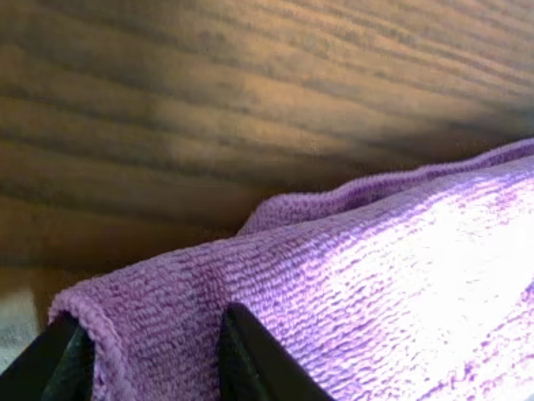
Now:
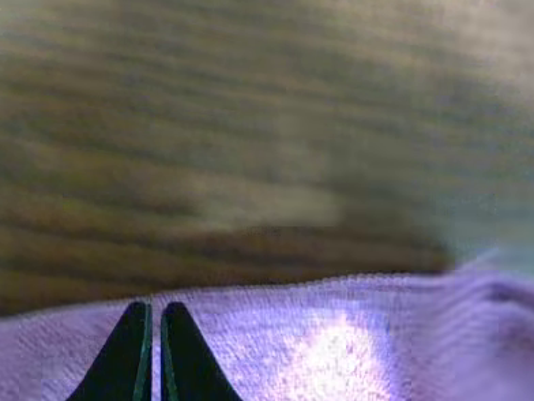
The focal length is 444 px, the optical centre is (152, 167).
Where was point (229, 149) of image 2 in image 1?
[237, 42]
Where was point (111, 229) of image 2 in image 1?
[137, 112]
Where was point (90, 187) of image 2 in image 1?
[119, 67]
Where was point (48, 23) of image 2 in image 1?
out of view
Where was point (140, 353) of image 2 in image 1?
on the gripper
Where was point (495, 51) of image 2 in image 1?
out of view
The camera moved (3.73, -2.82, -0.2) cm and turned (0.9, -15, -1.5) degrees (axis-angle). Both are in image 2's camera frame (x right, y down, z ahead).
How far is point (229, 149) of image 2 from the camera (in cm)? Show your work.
Match in image 1: (237, 42)
Lens distortion: small
Corrected for the turn = (237, 42) rotated by (-0.9, 15, 1.5) degrees = (370, 42)
Parallax in x = 370 - 229 = 141 px
Pixels from centre = 370 - 152 = 218 px
Depth = (focal length * move right - pixels from centre * move ahead) / parallax = (444 * 3.73 - 218 * (-0.2)) / 141 = (1656.12 - (-43.6)) / 141 = 1699.72 / 141 = 12.1 cm
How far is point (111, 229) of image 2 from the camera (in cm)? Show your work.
Match in image 1: (137, 112)
Lens distortion: small
Corrected for the turn = (137, 112) rotated by (-0.9, 15, 1.5) degrees = (256, 119)
Parallax in x = 256 - 111 = 145 px
Pixels from centre = 256 - 152 = 104 px
Depth = (focal length * move right - pixels from centre * move ahead) / parallax = (444 * 3.73 - 104 * (-0.2)) / 145 = (1656.12 - (-20.8)) / 145 = 1676.92 / 145 = 11.6 cm
